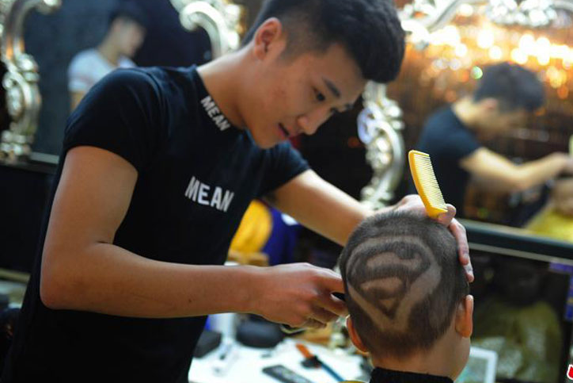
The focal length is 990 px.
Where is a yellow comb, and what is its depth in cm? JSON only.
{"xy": [426, 183], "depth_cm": 122.2}
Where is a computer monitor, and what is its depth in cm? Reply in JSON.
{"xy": [526, 306], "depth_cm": 170.8}
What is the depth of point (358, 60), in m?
1.34
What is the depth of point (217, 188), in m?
1.37
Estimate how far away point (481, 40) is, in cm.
175.9
